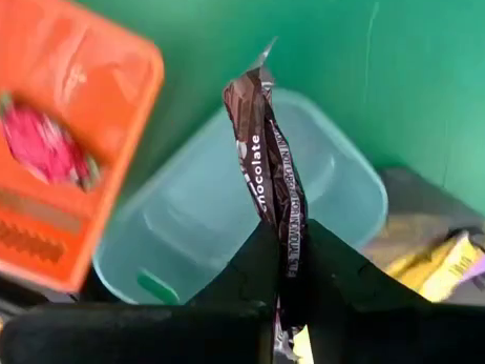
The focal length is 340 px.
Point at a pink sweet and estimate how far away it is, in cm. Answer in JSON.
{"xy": [44, 148], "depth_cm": 20.3}
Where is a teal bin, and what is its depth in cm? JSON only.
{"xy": [216, 213], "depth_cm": 24.7}
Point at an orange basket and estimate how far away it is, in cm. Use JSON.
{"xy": [65, 64], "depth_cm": 19.7}
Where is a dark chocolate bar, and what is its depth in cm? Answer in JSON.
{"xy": [269, 185], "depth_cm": 9.2}
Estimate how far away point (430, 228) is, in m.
0.235
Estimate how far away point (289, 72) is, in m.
0.205
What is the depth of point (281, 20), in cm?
19.2
